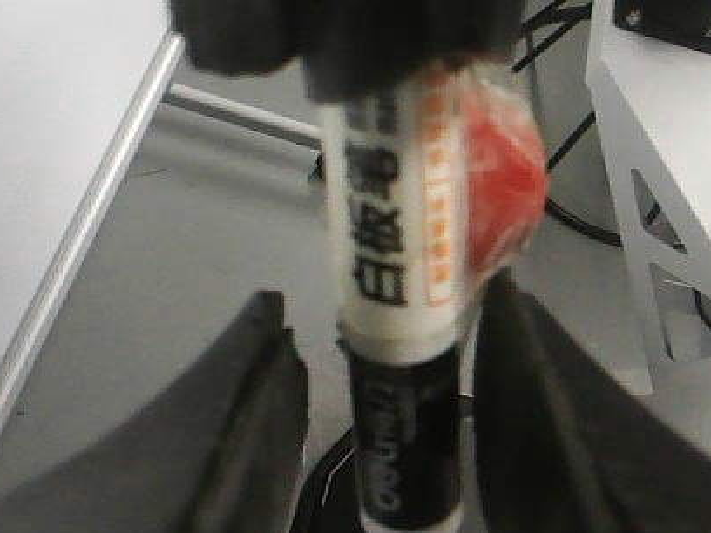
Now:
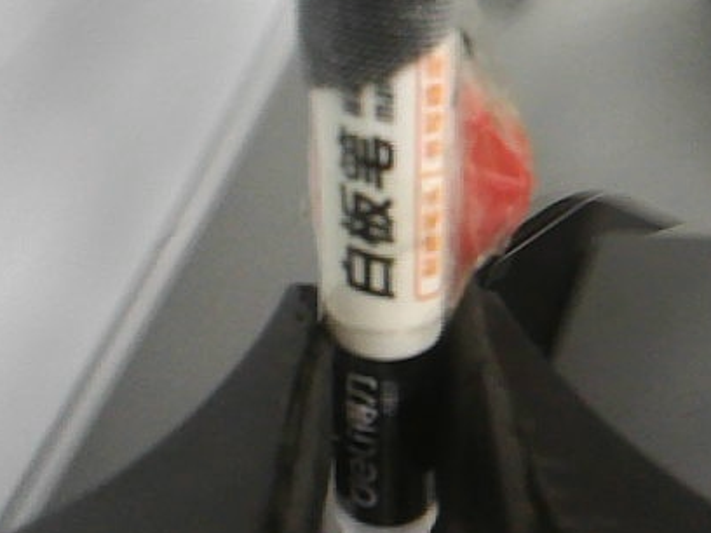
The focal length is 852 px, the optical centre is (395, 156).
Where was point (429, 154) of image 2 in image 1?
moved
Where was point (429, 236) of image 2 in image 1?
moved
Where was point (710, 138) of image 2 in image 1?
hidden
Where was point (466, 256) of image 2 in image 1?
on the gripper
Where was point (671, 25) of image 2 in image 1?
hidden
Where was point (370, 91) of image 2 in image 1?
moved
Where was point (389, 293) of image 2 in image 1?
moved
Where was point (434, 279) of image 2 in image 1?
moved
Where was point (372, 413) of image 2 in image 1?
moved
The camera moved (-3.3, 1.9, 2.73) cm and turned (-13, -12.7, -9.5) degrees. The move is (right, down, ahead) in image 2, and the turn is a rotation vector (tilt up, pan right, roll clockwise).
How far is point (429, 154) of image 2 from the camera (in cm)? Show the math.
Same point in image 1: it moved, so can't triangulate
Estimated depth ≈ 9.1 cm
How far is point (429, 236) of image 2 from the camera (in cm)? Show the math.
Same point in image 1: it moved, so can't triangulate
Estimated depth ≈ 9.7 cm
